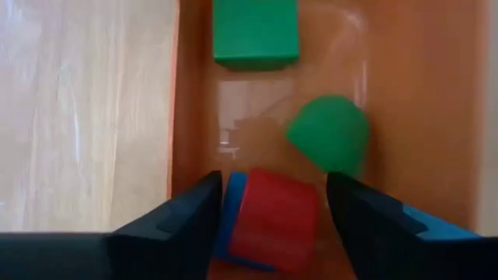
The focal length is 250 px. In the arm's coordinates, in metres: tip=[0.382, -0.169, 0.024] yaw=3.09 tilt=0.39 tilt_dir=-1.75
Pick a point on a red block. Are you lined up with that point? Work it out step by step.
Red block: at (274, 220)
Spot straight below the gripper: (274, 186)
Offset right in the image ≈ -0.001 m
Offset up in the image ≈ -0.012 m
Image right, in the arm's axes = (cos(yaw), sin(yaw)) = (cos(3.09), sin(3.09)) = (-0.999, 0.052)
Image up, in the arm's axes = (-sin(yaw), cos(yaw)) = (-0.052, -0.999)
Move = offset right × image right + offset up × image up = -0.001 × (-0.999, 0.052) + (-0.012) × (-0.052, -0.999) = (0.002, 0.012) m
New position = tip + move = (0.382, -0.169) + (0.002, 0.012) = (0.384, -0.157) m
Length of the move = √(0.002² + 0.012²) = 0.012 m
Lined up (within 0.02 m)? 0.012 < 0.02, so yes
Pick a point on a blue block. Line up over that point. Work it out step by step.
Blue block: at (234, 210)
Spot straight below the gripper: (274, 186)
Offset right in the image ≈ -0.017 m
Offset up in the image ≈ -0.009 m
Image right, in the arm's axes = (cos(yaw), sin(yaw)) = (cos(3.09), sin(3.09)) = (-0.999, 0.052)
Image up, in the arm's axes = (-sin(yaw), cos(yaw)) = (-0.052, -0.999)
Move = offset right × image right + offset up × image up = -0.017 × (-0.999, 0.052) + (-0.009) × (-0.052, -0.999) = (0.017, 0.008) m
New position = tip + move = (0.382, -0.169) + (0.017, 0.008) = (0.399, -0.161) m
Length of the move = √(0.017² + 0.008²) = 0.019 m
Lined up to begin with (within 0.02 m)? 0.019 < 0.02, so yes
